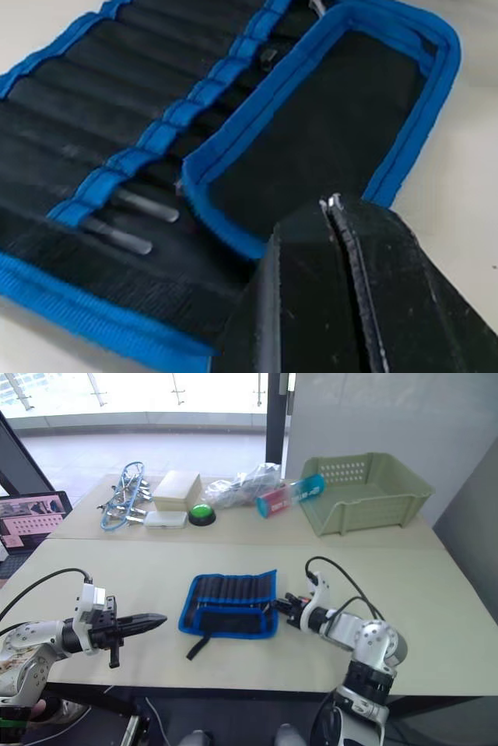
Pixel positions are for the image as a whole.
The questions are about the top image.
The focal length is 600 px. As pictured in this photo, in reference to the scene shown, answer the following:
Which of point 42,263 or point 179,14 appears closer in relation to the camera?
point 42,263

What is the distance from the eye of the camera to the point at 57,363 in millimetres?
163

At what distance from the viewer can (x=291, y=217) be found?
8.6cm

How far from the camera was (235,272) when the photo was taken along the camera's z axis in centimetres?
18.5

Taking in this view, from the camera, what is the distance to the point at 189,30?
277 mm

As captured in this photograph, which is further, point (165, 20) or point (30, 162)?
point (165, 20)

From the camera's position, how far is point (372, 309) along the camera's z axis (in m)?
0.07

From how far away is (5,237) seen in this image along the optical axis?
189 millimetres

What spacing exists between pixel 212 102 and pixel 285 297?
17.9cm

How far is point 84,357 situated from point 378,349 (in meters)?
0.12

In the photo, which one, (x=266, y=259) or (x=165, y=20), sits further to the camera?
(x=165, y=20)

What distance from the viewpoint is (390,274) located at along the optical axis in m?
0.07

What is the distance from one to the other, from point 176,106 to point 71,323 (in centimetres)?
9.9

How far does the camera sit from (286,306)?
0.07 m

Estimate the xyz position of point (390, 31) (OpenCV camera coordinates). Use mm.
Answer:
(65, -71, 270)

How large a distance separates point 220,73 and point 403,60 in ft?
0.27

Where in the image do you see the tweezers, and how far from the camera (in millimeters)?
(129, 240), 191 millimeters

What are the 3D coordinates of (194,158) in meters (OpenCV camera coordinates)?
(-0.019, -0.010, 0.212)
